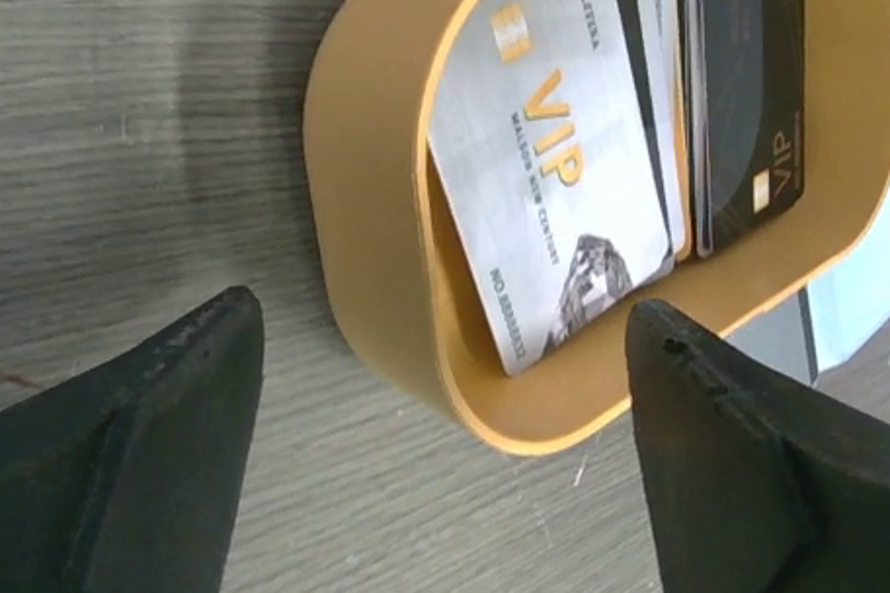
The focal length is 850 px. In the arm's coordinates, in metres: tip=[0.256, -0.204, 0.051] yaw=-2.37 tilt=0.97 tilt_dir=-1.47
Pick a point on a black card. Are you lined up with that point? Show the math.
Black card: pixel (748, 59)
Going straight down, the gripper lands at: (368, 288)
Error right in the image ≈ 0.125 m
Error up in the image ≈ 0.046 m
Image right, in the arm's axes = (cos(yaw), sin(yaw)) = (cos(-2.37), sin(-2.37)) = (-0.717, -0.697)
Image up, in the arm's axes = (-sin(yaw), cos(yaw)) = (0.697, -0.717)
Move = error right × image right + error up × image up = 0.125 × (-0.717, -0.697) + 0.046 × (0.697, -0.717) = (-0.058, -0.120) m
Goal = tip + move = (0.256, -0.204) + (-0.058, -0.120) = (0.198, -0.324) m
Distance to move = √((-0.058)² + (-0.120)²) = 0.133 m
Lined up (within 0.02 m)? 0.133 ≥ 0.02, so no
